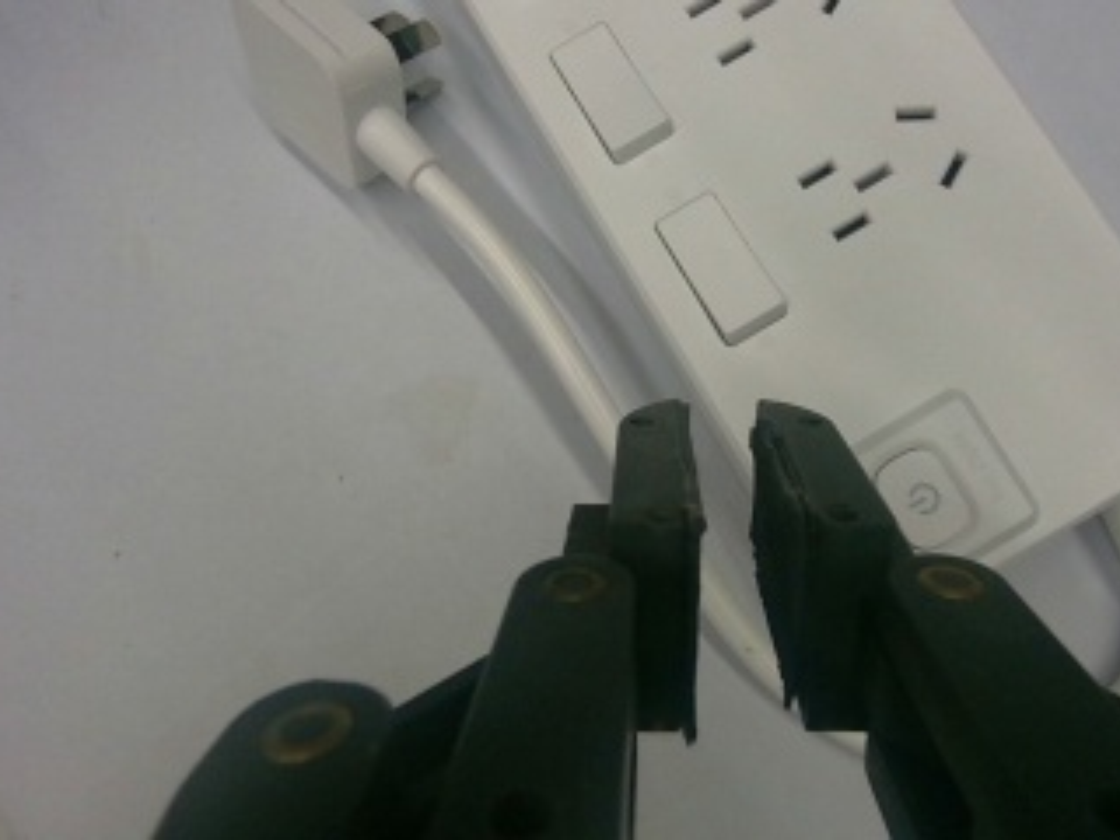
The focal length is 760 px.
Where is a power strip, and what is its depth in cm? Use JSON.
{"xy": [883, 271], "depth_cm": 14.8}
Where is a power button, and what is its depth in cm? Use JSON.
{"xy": [918, 488], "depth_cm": 14.1}
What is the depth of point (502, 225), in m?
0.181
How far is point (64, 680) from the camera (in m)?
0.178
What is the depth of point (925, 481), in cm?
14.1
